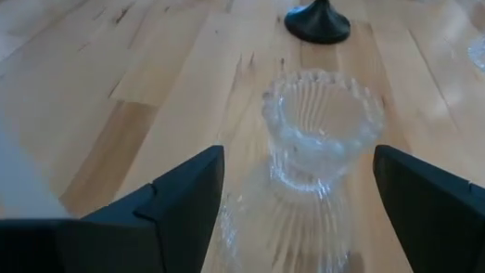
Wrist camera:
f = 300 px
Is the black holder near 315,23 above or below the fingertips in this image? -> above
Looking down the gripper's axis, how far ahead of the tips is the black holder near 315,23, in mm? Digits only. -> 220
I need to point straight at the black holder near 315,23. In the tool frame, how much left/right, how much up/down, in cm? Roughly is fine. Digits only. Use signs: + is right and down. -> [3, -3]
